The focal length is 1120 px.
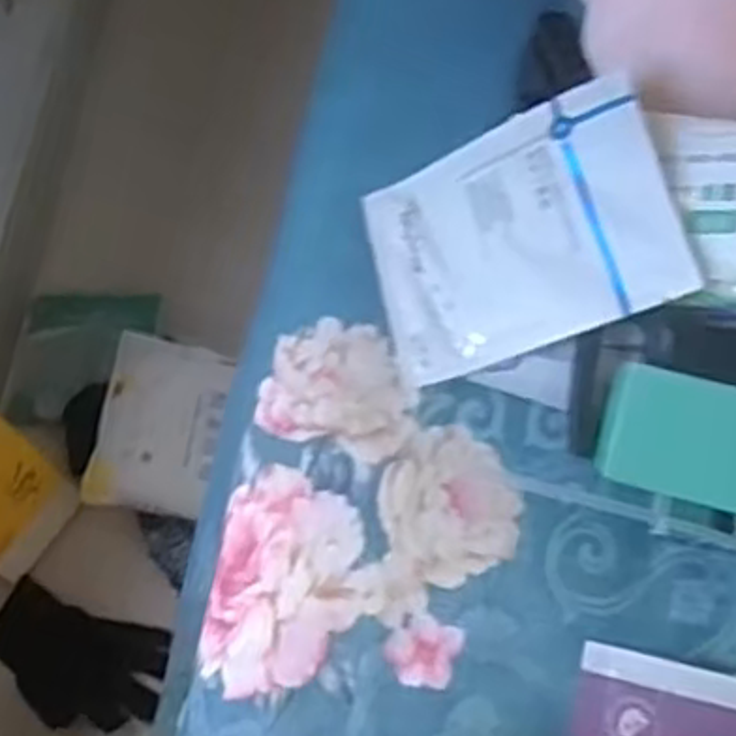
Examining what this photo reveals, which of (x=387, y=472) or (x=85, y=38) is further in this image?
(x=85, y=38)

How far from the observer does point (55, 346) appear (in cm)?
106.7

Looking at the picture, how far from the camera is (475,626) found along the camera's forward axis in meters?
0.539

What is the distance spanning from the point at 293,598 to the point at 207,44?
0.694 m

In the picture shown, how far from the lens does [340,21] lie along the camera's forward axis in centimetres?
64.7

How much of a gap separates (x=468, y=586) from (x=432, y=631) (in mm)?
27

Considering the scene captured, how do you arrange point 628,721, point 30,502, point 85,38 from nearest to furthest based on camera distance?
point 628,721 → point 30,502 → point 85,38

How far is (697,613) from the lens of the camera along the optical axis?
547 mm

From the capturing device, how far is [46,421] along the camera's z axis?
3.436 feet

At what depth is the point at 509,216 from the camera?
55.7cm

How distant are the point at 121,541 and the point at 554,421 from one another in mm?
556

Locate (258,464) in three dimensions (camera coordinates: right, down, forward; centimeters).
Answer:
(-5.7, 4.9, 57.8)

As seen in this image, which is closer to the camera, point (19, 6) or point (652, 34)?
point (652, 34)

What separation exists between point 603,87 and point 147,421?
0.591 meters

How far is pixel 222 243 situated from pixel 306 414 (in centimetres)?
54.7

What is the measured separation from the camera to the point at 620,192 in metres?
0.528

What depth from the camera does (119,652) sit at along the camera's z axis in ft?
3.260

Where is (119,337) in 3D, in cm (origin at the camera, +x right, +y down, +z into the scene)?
(-23.4, -2.9, 103.8)

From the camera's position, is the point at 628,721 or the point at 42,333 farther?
the point at 42,333

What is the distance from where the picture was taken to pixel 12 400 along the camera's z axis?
105.2cm

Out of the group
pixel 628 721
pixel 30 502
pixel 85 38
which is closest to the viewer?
pixel 628 721

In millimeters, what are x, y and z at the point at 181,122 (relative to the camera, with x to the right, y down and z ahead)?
(-186, -244, 1091)

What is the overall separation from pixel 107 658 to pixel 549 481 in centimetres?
57.0
